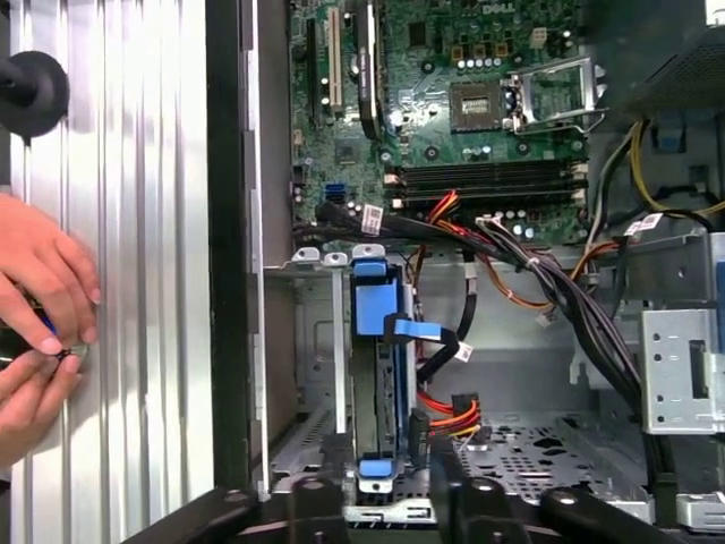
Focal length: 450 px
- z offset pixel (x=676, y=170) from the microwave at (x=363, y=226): not in view
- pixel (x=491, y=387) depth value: 0.382 m
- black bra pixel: black bra not found
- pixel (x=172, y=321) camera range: 0.415 m
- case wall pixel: (x=227, y=285)
